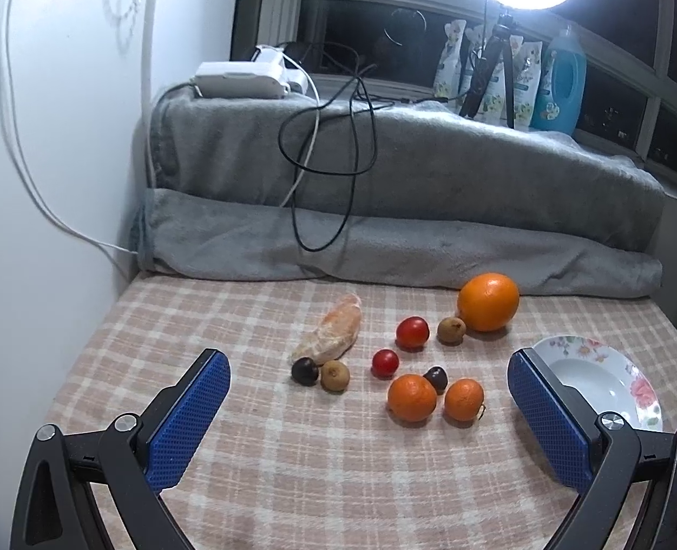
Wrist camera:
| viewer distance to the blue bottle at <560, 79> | 54.8 centimeters |
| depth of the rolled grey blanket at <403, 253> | 38.8 centimeters |
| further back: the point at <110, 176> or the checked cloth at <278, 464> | the point at <110, 176> |
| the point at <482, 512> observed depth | 18.2 centimeters |
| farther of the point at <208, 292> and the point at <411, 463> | the point at <208, 292> |
